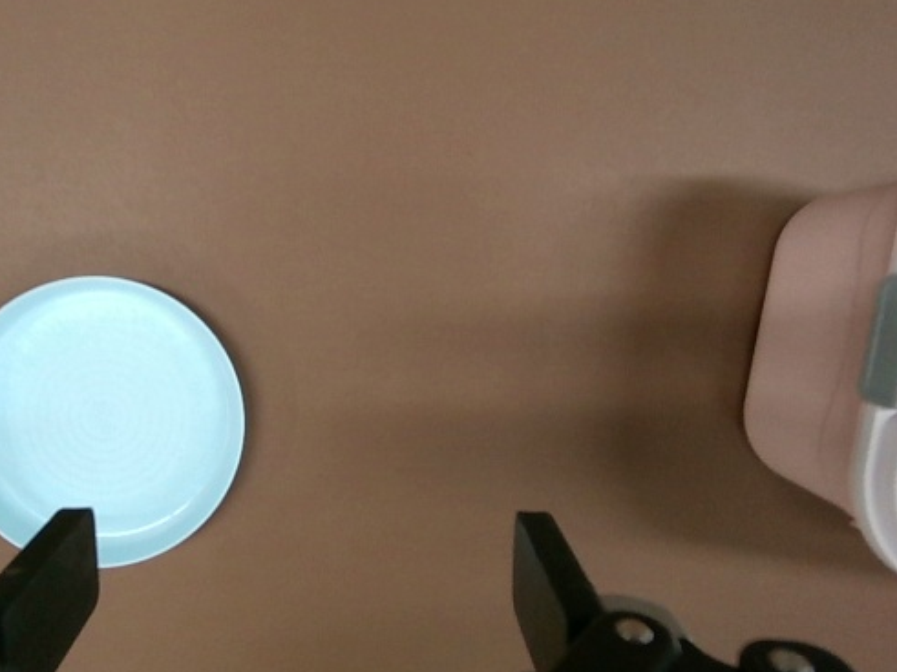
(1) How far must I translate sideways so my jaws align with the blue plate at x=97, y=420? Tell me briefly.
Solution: 0.154 m to the left, approximately.
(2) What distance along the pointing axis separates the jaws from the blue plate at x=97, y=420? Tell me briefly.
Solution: Approx. 0.292 m.
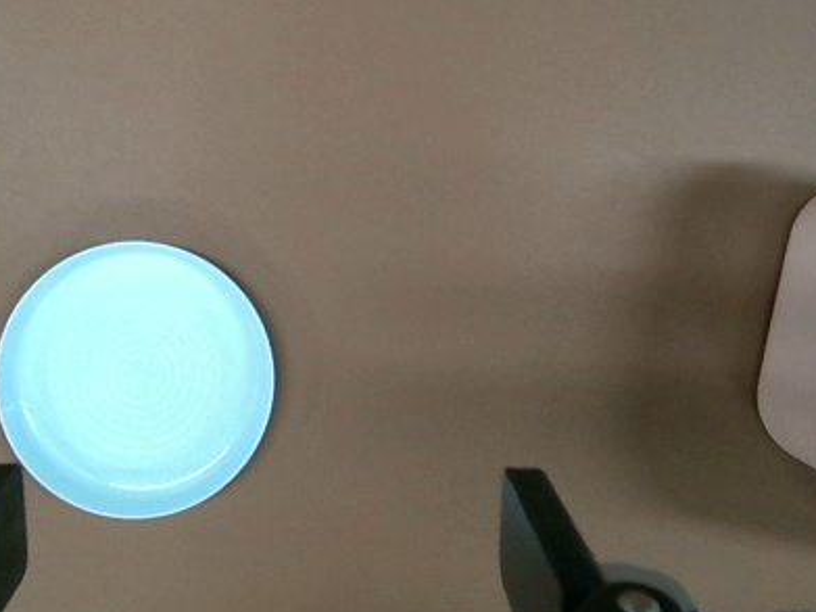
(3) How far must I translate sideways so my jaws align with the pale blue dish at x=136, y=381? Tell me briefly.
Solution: 0.111 m to the left, approximately.
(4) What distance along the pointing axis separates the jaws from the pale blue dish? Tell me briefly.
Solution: Approx. 0.382 m.
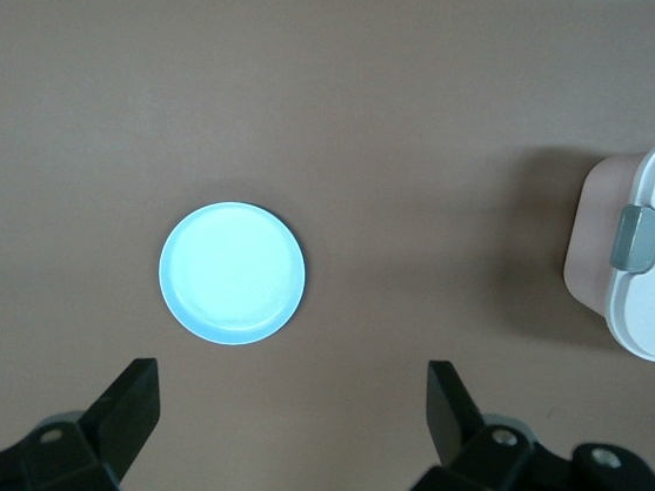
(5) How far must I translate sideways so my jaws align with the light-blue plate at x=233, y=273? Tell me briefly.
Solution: 0.105 m to the left, approximately.
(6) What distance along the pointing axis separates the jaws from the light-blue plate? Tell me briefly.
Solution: Approx. 0.428 m.
